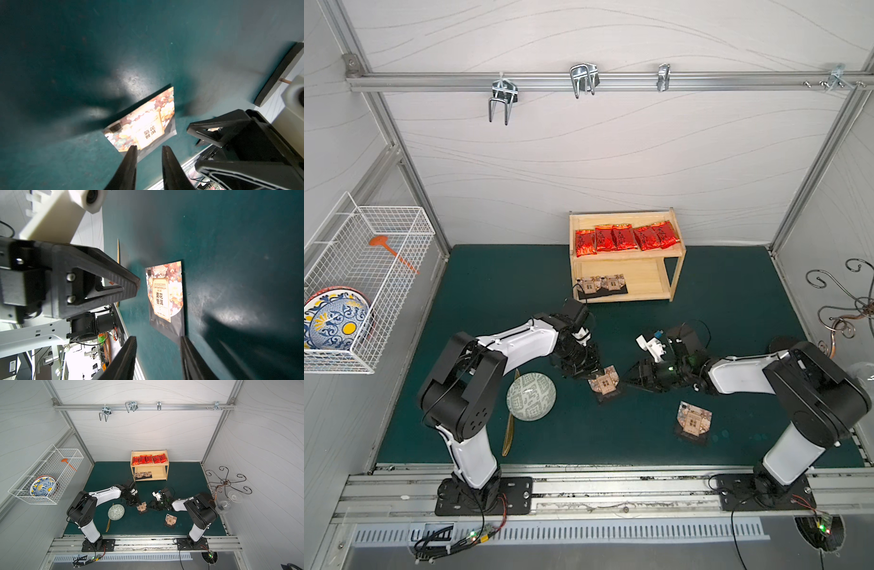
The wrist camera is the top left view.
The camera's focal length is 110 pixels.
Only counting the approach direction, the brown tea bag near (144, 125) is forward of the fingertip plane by 0.032 m.
